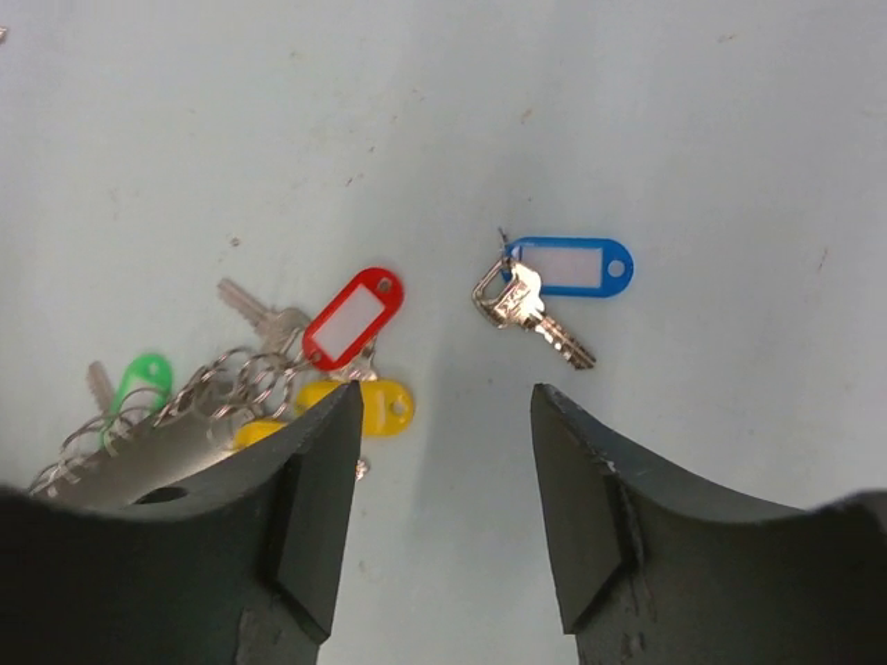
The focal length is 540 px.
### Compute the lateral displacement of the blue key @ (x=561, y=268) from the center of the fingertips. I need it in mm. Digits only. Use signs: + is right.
44

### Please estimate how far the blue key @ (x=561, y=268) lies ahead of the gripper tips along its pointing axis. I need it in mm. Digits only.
69

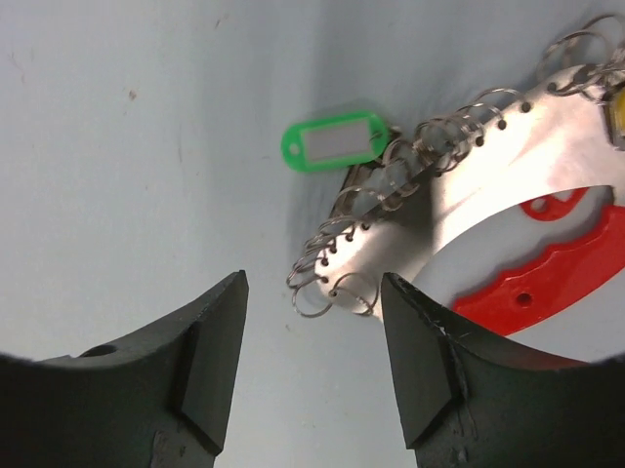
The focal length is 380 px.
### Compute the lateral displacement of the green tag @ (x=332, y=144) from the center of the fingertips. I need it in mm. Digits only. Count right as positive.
8

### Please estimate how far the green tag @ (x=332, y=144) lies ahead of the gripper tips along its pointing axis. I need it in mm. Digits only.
62

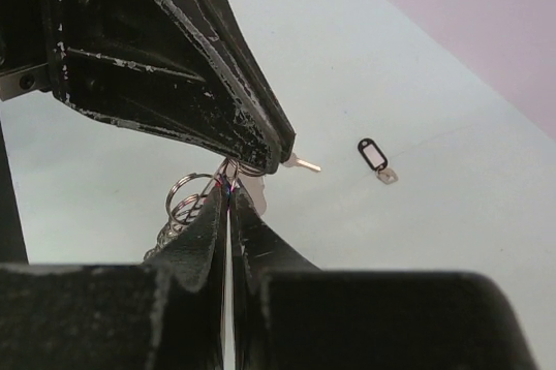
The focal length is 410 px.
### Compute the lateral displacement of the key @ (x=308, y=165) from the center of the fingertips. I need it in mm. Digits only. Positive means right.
93

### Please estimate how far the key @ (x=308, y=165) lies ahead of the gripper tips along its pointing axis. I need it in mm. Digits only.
213

